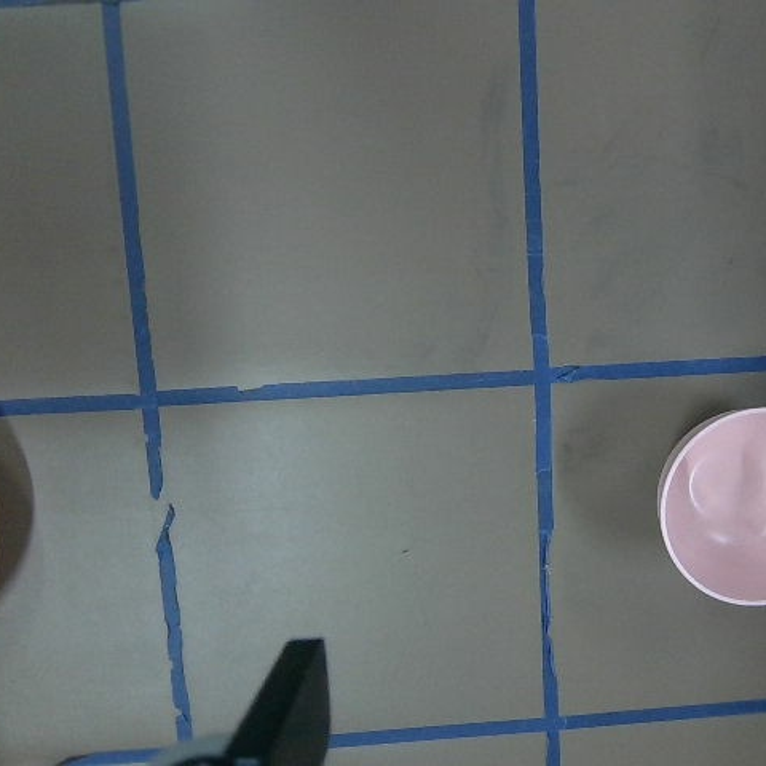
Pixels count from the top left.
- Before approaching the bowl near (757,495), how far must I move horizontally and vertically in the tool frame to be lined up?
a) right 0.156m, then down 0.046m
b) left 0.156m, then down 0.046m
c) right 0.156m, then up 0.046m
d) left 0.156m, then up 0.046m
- a
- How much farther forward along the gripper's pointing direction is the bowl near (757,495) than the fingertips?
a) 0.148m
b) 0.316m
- b
